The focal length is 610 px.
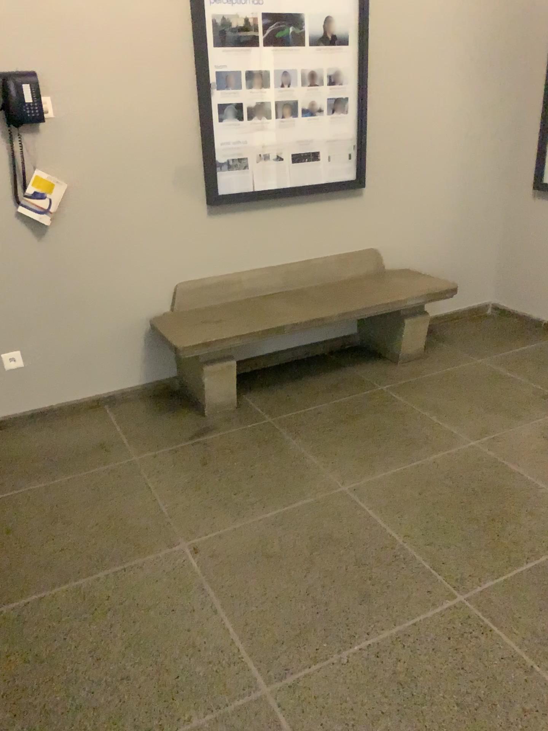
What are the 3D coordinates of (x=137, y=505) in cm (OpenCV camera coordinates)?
(-54, 59, 244)

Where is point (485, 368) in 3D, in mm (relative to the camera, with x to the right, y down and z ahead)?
(1215, 62, 3480)

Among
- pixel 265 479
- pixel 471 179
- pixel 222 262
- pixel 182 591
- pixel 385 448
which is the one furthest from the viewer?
pixel 471 179

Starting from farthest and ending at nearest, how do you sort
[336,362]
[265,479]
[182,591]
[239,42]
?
1. [336,362]
2. [239,42]
3. [265,479]
4. [182,591]

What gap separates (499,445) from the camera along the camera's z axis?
2711mm

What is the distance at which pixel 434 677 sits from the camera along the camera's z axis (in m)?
1.66

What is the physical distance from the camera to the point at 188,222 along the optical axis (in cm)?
320

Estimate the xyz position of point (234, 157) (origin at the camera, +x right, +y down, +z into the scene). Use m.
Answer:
(-0.20, -1.05, 3.19)

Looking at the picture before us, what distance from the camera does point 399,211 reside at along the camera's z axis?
148 inches

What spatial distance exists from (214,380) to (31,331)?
3.06 feet

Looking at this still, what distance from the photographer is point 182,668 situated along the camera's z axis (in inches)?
67.4

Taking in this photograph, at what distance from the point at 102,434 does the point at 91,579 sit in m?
1.03

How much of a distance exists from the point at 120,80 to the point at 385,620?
2.52 meters

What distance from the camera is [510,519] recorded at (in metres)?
2.23

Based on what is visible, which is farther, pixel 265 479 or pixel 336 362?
pixel 336 362

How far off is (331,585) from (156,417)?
1473mm

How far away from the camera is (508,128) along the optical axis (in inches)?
153

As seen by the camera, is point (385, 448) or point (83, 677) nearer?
point (83, 677)

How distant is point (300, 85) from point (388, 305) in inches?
49.3

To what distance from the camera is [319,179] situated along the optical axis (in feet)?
11.3

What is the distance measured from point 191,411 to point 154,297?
643mm

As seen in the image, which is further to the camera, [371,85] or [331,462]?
[371,85]

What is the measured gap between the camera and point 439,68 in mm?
3559
